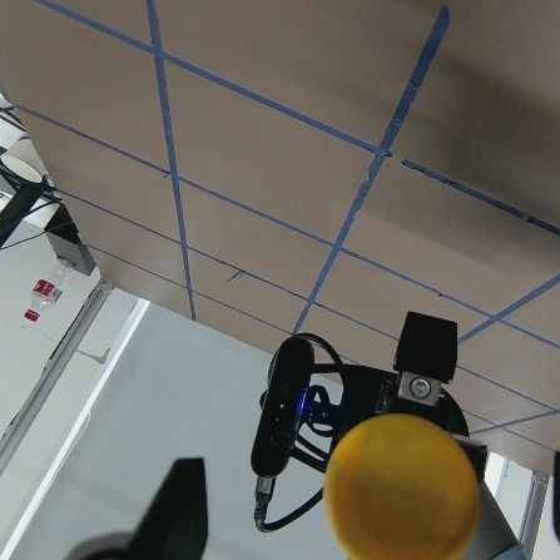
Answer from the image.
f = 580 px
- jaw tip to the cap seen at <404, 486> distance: 1 centimeter.
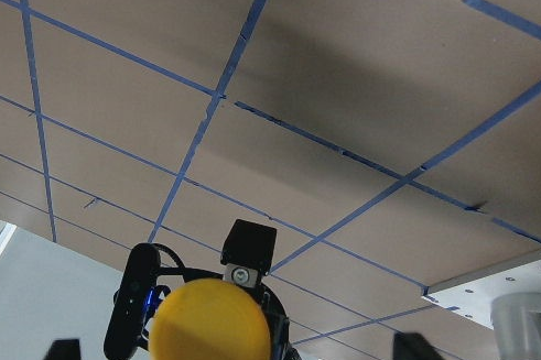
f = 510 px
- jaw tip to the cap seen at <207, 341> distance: 2 centimeters.
